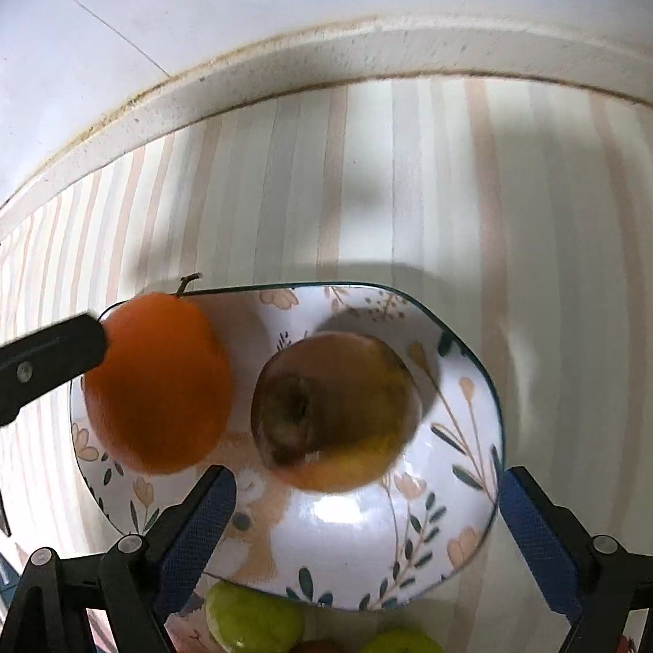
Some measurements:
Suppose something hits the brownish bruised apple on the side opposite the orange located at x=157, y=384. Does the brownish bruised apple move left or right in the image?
Left
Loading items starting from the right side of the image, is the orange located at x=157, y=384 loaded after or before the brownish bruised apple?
After
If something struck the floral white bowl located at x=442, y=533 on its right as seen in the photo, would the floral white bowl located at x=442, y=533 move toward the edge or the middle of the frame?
The middle
